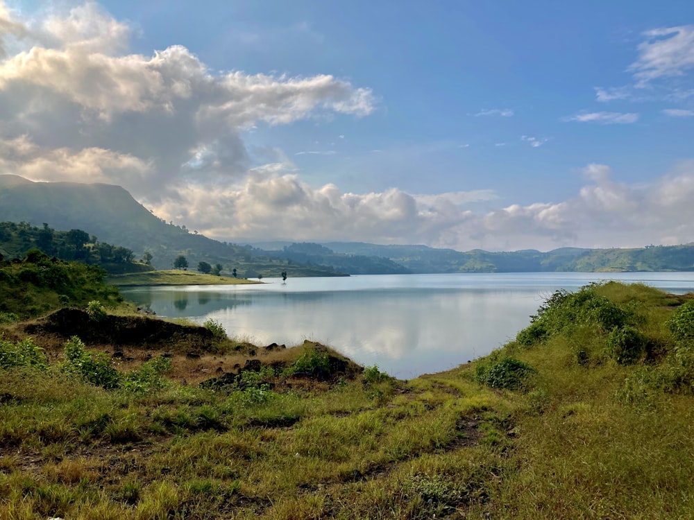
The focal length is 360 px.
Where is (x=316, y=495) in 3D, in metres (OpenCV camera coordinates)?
(-0.60, 4.70, 7.20)

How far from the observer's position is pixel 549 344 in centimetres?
2355

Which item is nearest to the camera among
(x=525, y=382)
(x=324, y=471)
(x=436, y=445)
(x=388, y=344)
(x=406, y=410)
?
(x=324, y=471)

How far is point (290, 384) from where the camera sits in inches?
691

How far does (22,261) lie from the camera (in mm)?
39062

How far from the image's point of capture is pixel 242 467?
825 centimetres

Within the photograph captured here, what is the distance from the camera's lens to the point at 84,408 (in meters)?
10.3

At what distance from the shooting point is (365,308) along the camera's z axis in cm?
7462

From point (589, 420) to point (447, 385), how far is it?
898 centimetres

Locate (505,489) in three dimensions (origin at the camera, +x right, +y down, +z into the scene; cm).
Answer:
(325, 471, 740)

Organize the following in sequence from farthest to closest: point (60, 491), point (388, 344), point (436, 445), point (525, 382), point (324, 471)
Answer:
point (388, 344), point (525, 382), point (436, 445), point (324, 471), point (60, 491)

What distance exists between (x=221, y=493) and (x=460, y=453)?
19.5ft

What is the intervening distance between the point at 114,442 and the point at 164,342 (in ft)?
58.4

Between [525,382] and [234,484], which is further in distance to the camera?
[525,382]

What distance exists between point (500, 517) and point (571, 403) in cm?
1007

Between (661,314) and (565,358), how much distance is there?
595 cm

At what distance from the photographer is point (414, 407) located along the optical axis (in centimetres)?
1438

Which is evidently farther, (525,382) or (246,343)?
(246,343)

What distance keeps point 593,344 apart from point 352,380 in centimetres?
1340

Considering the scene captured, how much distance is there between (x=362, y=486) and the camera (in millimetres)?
7504

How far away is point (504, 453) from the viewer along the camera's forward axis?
9594 mm

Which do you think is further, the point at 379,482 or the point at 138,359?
the point at 138,359

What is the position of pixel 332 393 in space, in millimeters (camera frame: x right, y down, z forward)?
(-653, 6131, 16547)
